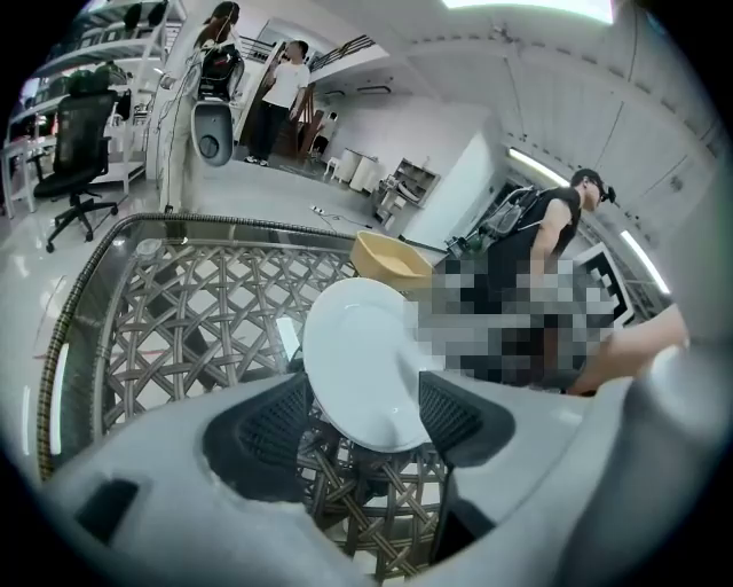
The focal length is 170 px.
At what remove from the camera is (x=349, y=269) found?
288mm

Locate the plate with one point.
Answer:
(355,357)

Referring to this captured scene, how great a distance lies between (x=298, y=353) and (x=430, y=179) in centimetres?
325.2

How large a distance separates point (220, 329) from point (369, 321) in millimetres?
135

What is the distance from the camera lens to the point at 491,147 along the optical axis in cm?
229.3

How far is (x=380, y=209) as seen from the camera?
127.57 inches

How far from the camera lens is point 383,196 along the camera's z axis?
309.0cm

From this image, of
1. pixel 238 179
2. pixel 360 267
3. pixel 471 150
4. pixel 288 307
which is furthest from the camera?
pixel 471 150

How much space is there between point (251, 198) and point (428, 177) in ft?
8.855

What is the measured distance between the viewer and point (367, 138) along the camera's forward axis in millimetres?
3408

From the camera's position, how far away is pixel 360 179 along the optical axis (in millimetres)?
3314

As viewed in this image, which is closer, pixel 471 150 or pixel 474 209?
pixel 471 150

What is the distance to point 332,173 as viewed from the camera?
3.327 metres

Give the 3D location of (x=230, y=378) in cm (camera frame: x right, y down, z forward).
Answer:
(-10.4, 7.0, 10.5)

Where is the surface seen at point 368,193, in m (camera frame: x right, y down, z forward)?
(0.060, -2.131, 3.567)

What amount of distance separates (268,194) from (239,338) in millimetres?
2623

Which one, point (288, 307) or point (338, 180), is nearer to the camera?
point (288, 307)

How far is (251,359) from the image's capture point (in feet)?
0.406
